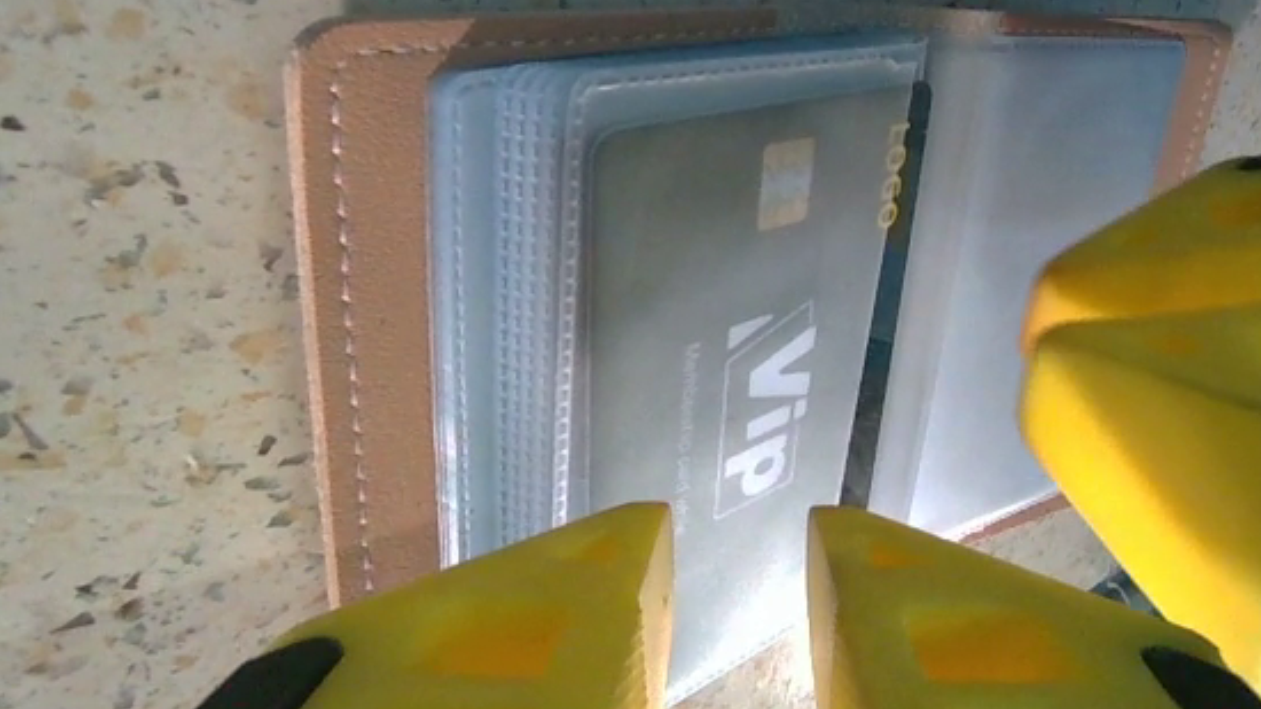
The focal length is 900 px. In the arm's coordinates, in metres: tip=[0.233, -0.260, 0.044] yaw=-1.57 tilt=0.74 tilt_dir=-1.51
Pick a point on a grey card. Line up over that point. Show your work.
Grey card: at (727, 317)
Spot straight below the gripper: (631, 462)
Error right in the image ≈ 0.015 m
Error up in the image ≈ 0.014 m
Image right, in the arm's axes = (cos(yaw), sin(yaw)) = (cos(-1.57), sin(-1.57)) = (0.001, -1.000)
Image up, in the arm's axes = (-sin(yaw), cos(yaw)) = (1.000, 0.001)
Move = error right * image right + error up * image up = 0.015 * (0.001, -1.000) + 0.014 * (1.000, 0.001) = (0.014, -0.015) m
New position = tip + move = (0.233, -0.260) + (0.014, -0.015) = (0.247, -0.275) m
Distance to move = sqrt(0.014^2 + (-0.015)^2) = 0.021 m
Lined up to begin with (within 0.02 m)? 0.021 >= 0.02, so no
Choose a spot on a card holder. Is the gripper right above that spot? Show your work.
Card holder: at (361, 317)
Spot straight below the gripper: (631, 462)
Error right in the image ≈ -0.024 m
Error up in the image ≈ 0.024 m
Image right, in the arm's axes = (cos(yaw), sin(yaw)) = (cos(-1.57), sin(-1.57)) = (0.001, -1.000)
Image up, in the arm's axes = (-sin(yaw), cos(yaw)) = (1.000, 0.001)
Move = error right * image right + error up * image up = -0.024 * (0.001, -1.000) + 0.024 * (1.000, 0.001) = (0.024, 0.024) m
New position = tip + move = (0.233, -0.260) + (0.024, 0.024) = (0.257, -0.236) m
Distance to move = sqrt(0.024^2 + 0.024^2) = 0.034 m
Lined up (within 0.02 m)? 0.034 >= 0.02, so no
